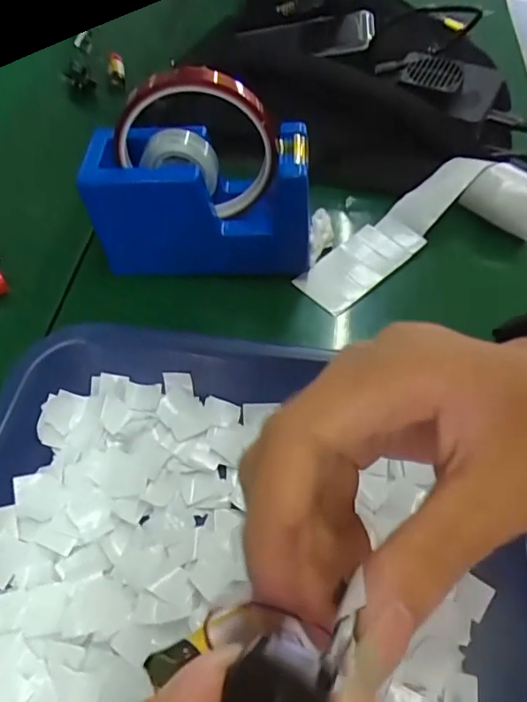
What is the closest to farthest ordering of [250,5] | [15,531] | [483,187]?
1. [15,531]
2. [483,187]
3. [250,5]

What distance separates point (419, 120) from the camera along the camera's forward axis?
0.363m

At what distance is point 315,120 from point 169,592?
322 millimetres

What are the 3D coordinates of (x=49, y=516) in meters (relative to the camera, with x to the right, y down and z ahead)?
(-0.101, 0.078, 0.239)

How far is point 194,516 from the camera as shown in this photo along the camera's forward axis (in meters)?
0.244

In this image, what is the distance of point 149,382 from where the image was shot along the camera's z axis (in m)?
0.275

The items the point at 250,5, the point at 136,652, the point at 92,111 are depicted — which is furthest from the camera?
the point at 250,5

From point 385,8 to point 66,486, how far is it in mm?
473

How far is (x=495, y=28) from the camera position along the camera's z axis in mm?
570

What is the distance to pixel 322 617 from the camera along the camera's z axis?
0.124 meters

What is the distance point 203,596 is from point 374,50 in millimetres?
381

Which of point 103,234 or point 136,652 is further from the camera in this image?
point 103,234

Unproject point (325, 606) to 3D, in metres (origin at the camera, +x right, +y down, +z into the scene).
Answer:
(0.016, 0.064, 0.126)

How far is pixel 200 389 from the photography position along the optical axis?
0.273 m

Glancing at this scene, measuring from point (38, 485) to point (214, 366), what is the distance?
0.102 meters

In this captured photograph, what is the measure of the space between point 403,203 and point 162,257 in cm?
17.3

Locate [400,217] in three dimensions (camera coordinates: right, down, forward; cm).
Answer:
(9.5, -9.2, 35.2)

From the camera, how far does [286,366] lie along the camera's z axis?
10.45 inches

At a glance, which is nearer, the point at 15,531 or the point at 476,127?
the point at 15,531

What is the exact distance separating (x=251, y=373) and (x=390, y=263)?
0.135 meters

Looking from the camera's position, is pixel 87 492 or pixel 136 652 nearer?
pixel 136 652

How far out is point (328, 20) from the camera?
0.404m

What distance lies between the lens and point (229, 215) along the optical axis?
1.020 ft
